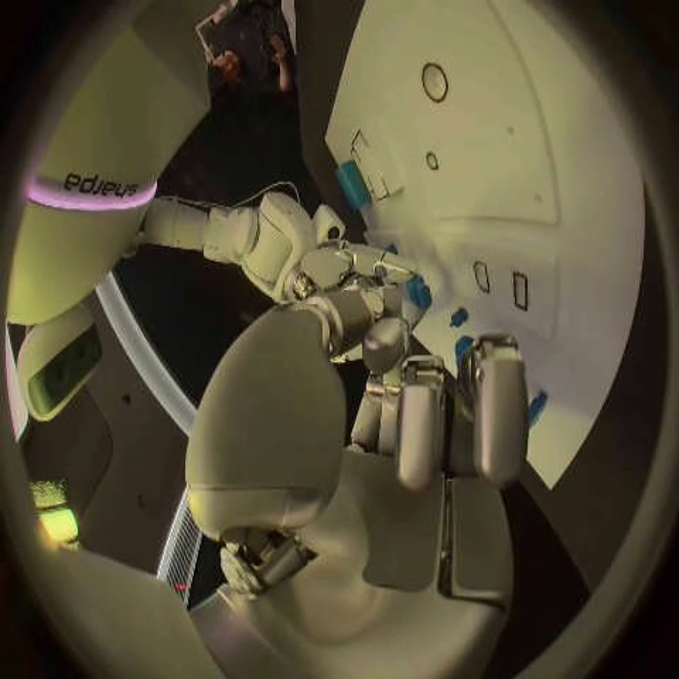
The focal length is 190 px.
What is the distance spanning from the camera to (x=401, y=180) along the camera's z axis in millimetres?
168

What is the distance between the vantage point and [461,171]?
0.093 m

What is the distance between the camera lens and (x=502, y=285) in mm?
109

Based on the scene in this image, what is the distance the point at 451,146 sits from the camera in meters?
0.088

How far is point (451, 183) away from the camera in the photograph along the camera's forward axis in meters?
0.107

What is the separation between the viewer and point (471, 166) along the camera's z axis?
0.083m

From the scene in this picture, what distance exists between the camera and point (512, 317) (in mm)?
111
